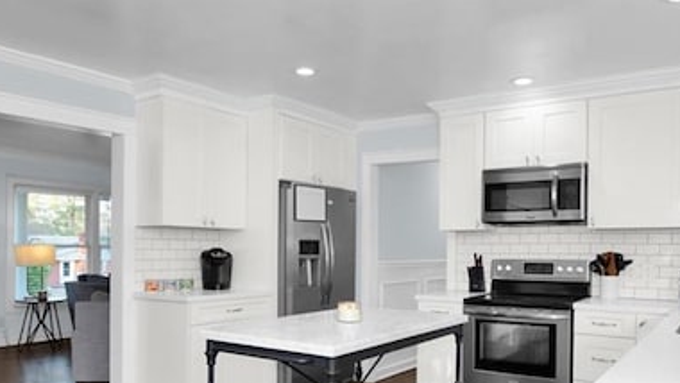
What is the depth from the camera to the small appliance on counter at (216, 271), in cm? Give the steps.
Edges: (216, 247), (216, 291)
Real span across the view: about 33.7 cm
Span in pixels = 291 - 247 = 44 px
Focal length: about 600 px
Depth = focal length * real span / span in pixels = 600 * 33.7 / 44 = 459.5 cm
